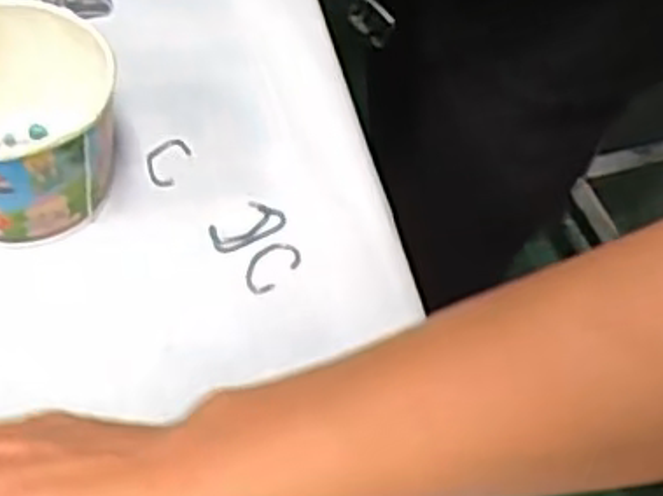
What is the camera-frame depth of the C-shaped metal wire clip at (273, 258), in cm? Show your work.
Edges: (247, 288), (295, 246)
Real size parallel to the image plane ≈ 2.9 cm
Apparent size = sqrt((295 - 247)^2 + (288 - 246)^2) = 64 px
Focal length ≈ 1030 px
Distance from the camera = focal length * real size / apparent size = 1030 * 2.9 / 64 = 46.7 cm
